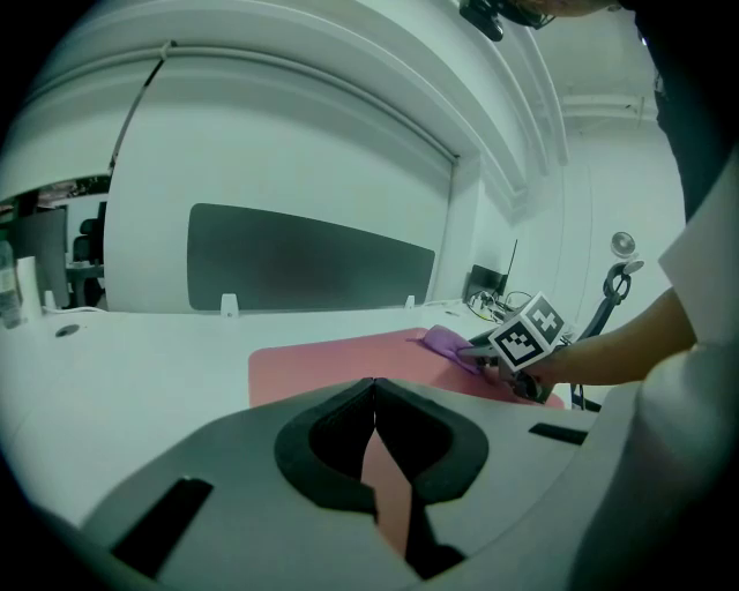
When the spot at <492, 259> and the spot at <239, 304> are compared by distance to the camera, the closer is the spot at <239, 304>.
In the real scene, the spot at <492, 259> and the spot at <348, 271> are separated by 1397 mm, point to point.
The range from the camera to the spot at <396, 390> is 87 mm.
